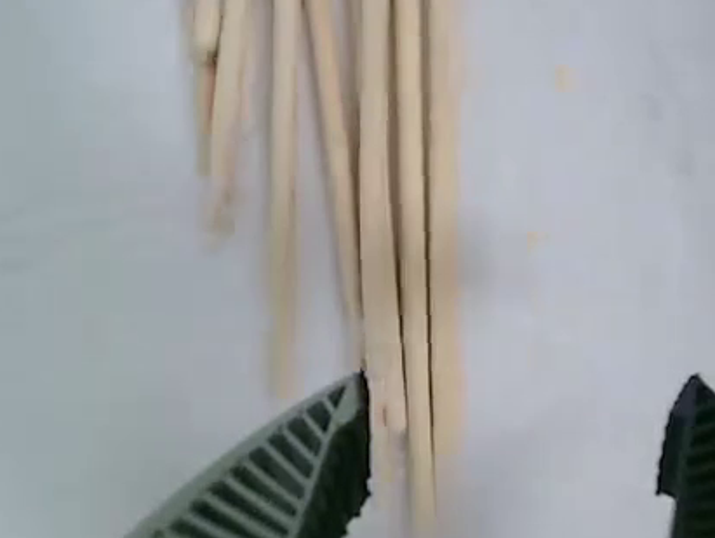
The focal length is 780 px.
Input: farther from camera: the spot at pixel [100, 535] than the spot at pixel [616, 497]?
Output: Yes.
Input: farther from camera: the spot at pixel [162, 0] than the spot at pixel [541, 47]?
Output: Yes.
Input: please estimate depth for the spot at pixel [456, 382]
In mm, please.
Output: 190 mm.
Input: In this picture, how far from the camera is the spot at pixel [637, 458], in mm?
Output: 180 mm.
